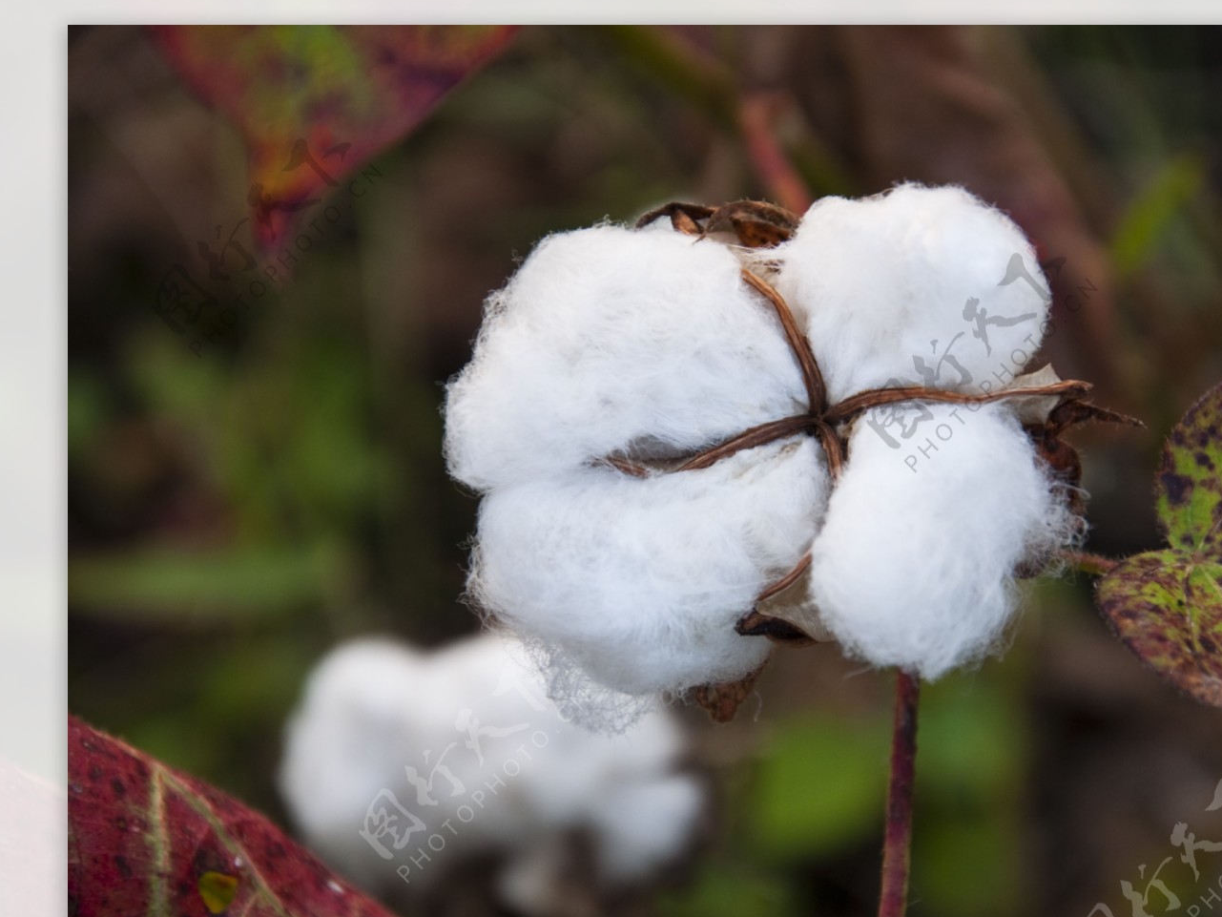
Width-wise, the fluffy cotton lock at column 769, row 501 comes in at 71 mm.
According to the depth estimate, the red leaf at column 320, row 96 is 327 mm from the camera.
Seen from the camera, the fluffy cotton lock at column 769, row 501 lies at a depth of 257 mm.
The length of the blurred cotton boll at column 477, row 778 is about 80 mm.
